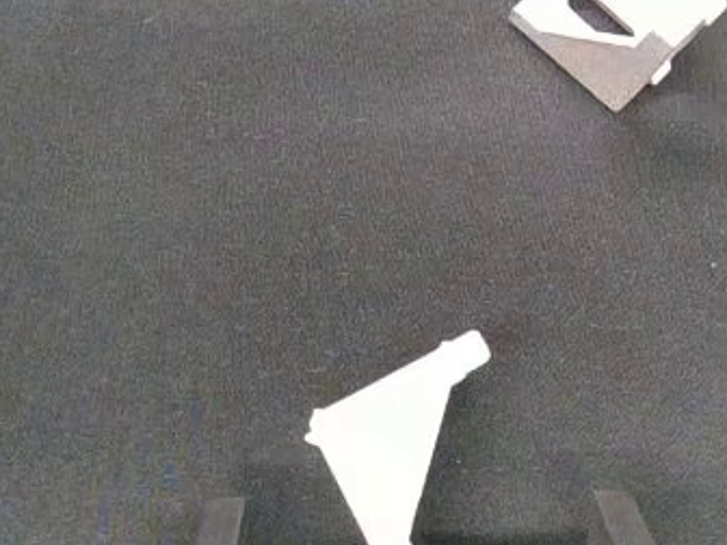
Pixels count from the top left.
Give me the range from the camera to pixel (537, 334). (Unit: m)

0.212 m

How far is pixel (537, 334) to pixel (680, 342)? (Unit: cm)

3.6 cm

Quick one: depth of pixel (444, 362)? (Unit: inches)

8.1 in

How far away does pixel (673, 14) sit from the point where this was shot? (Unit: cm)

19.6 cm

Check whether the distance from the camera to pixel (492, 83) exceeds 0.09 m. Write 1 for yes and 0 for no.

1

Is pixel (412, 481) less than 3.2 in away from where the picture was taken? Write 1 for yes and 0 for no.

0

